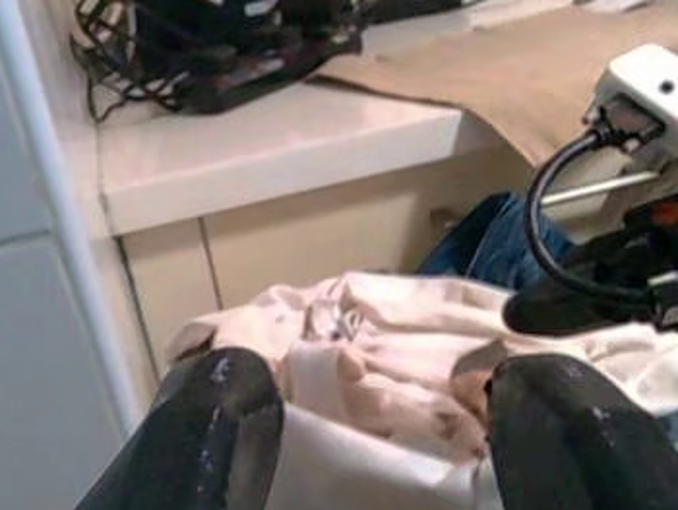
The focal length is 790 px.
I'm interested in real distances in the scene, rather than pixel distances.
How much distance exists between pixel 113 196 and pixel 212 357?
1.743ft

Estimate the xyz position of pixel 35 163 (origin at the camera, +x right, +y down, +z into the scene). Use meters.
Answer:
(-0.103, -0.031, 0.268)

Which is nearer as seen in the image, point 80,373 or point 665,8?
point 80,373

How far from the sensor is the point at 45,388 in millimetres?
298

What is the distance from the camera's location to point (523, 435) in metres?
0.089

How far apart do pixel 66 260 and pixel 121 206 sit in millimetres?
324

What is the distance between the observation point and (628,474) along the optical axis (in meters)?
0.068

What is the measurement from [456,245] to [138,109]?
0.353 meters

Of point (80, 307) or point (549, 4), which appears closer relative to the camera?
point (80, 307)

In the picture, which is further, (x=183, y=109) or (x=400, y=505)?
(x=183, y=109)

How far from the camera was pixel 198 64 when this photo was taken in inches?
32.60

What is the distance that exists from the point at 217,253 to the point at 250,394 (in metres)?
0.569

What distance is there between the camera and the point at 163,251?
0.629 m

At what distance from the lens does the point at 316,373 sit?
42.7 centimetres

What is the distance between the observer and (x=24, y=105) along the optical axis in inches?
10.26

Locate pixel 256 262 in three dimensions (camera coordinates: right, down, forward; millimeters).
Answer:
(-69, 7, 662)

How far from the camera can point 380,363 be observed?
48.4 centimetres
